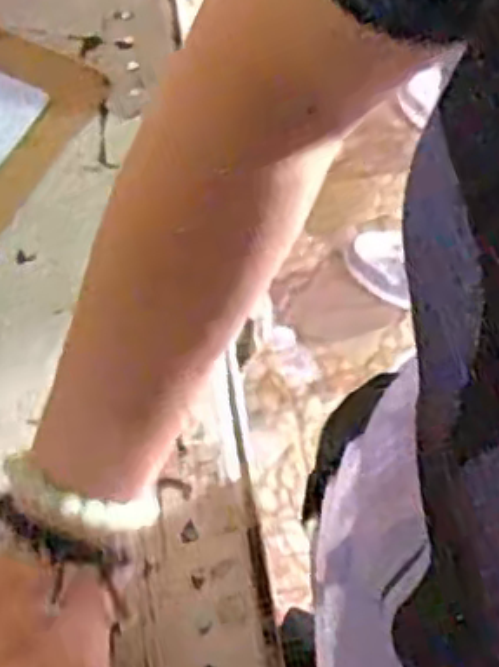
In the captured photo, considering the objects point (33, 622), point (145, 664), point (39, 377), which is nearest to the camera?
point (33, 622)

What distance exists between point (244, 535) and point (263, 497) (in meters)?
0.855

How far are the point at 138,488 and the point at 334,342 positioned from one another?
109.9cm

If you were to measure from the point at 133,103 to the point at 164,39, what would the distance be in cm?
6.8

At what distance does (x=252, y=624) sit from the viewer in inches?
22.02

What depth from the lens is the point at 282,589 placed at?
4.404 ft

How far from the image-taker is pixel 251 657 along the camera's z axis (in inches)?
21.79

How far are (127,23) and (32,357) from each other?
0.289m

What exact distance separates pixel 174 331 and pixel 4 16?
17.25 inches

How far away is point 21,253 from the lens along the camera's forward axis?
66.1 cm

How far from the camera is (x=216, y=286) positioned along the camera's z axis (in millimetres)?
412

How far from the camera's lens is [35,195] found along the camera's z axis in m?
0.681

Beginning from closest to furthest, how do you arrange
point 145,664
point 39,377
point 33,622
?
point 33,622 < point 145,664 < point 39,377

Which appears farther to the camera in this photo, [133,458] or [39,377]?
[39,377]

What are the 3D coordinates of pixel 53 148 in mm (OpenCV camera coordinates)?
(-140, -132, 700)

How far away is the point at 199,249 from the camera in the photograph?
1.337 feet

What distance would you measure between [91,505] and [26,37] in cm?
44.8

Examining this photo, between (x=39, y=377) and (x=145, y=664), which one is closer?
(x=145, y=664)

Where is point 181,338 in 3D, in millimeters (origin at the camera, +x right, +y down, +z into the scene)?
(-29, 2, 424)

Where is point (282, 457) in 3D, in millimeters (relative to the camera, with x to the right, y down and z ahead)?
(46, 177, 1463)

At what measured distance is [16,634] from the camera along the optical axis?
428mm

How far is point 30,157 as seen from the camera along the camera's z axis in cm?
69.4
